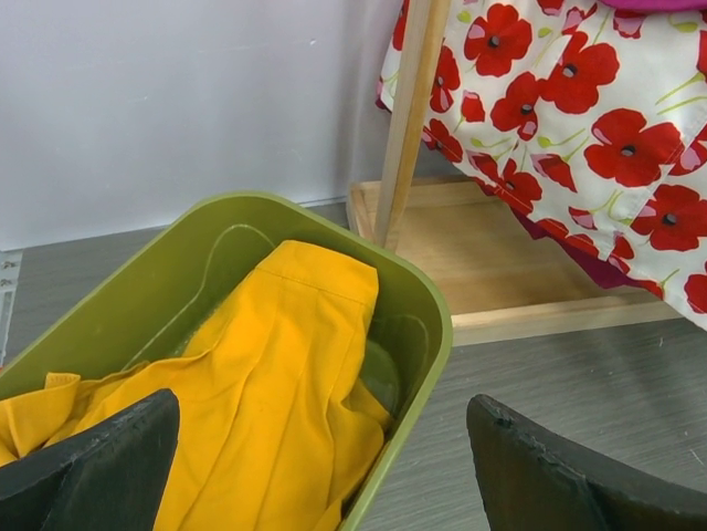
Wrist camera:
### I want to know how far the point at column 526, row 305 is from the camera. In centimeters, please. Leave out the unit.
59.0

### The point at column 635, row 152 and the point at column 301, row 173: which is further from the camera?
point at column 301, row 173

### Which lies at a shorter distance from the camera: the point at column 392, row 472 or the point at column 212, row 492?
point at column 212, row 492

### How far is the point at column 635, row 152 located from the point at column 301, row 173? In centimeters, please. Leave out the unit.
42.1

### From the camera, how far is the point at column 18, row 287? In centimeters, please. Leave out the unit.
56.5

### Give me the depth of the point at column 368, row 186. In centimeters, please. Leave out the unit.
65.1

